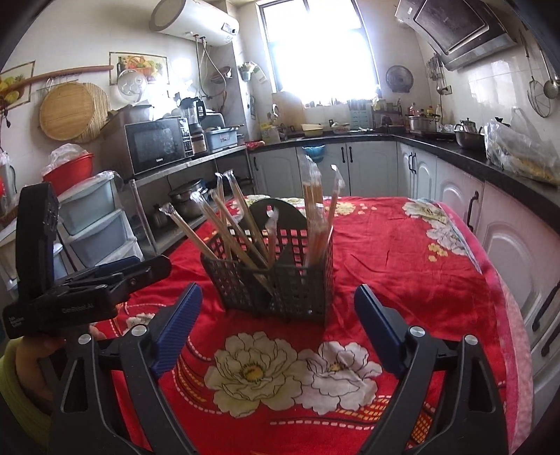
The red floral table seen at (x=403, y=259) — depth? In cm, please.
34.8
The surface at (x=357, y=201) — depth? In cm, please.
62.3
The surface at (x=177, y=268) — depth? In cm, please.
45.8
